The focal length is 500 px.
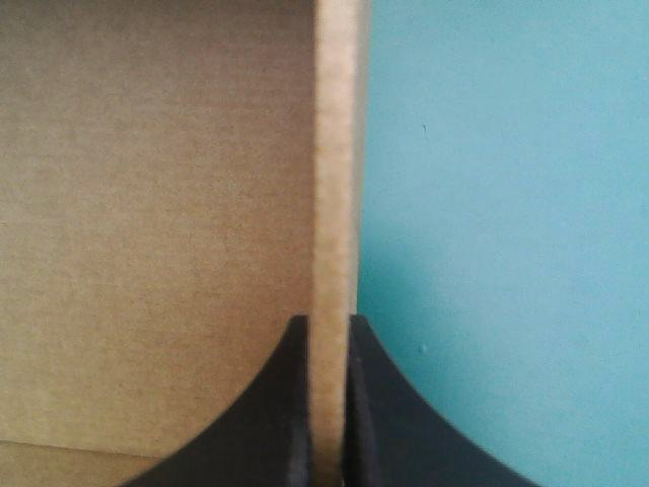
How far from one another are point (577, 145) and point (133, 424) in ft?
1.10

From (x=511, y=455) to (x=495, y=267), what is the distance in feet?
0.41

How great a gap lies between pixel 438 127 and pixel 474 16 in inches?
3.71

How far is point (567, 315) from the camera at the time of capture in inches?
13.57

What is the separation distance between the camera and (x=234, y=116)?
5.93 inches

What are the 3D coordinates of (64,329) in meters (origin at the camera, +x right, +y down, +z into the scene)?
(-0.087, 0.037, 0.169)

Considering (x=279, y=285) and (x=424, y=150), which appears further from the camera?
(x=424, y=150)

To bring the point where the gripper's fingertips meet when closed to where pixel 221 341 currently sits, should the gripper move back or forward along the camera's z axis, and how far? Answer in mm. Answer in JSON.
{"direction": "forward", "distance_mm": 46}

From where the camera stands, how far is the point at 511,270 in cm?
35.9

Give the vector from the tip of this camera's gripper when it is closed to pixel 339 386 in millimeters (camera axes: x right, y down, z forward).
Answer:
(1, -6, -43)

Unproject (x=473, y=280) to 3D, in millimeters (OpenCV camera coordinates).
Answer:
(108, 44, 363)

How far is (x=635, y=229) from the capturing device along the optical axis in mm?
346

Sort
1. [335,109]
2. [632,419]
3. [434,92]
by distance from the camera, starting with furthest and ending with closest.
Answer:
[434,92], [632,419], [335,109]

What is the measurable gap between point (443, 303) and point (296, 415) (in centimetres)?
30.3

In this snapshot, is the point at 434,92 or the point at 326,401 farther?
the point at 434,92

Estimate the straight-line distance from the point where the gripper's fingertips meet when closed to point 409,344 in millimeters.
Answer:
255

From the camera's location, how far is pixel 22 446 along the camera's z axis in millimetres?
181

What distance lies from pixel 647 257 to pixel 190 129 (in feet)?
1.06

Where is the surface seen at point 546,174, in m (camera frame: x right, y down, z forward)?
(0.162, -0.033, 0.366)

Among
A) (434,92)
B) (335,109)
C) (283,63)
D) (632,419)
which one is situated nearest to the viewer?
(335,109)

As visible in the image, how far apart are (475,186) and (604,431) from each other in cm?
18.3

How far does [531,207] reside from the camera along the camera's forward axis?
36.4 centimetres

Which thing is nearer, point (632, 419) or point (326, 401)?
point (326, 401)

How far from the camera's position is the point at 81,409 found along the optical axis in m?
0.18

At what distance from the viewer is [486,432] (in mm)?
341

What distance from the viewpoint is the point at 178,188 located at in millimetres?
157

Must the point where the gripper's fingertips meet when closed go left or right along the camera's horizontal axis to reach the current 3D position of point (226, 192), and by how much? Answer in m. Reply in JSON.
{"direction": "left", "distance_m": 0.031}
